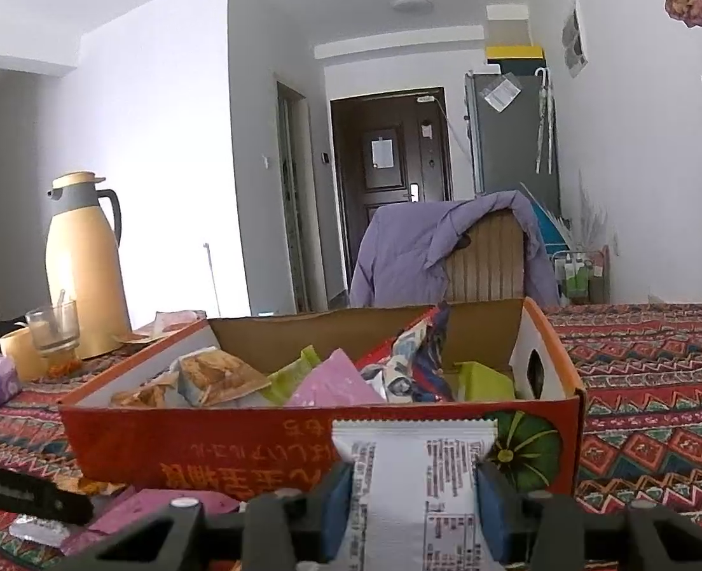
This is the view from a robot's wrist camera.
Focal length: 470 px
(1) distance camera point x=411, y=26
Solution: Somewhere near 4.049 metres.
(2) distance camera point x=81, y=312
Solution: Somewhere near 0.695 metres.
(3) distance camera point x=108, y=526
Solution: Somewhere near 0.215 metres.
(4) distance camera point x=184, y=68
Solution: Somewhere near 2.800 metres.
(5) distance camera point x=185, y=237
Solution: Somewhere near 2.977 metres.
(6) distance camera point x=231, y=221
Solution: Somewhere near 2.907 metres.
